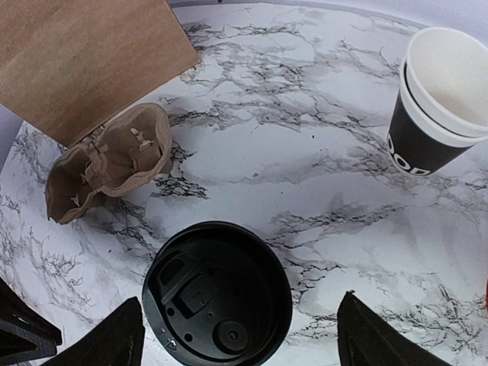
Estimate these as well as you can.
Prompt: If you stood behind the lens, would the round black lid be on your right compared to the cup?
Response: no

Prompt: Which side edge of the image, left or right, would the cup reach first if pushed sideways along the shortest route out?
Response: right

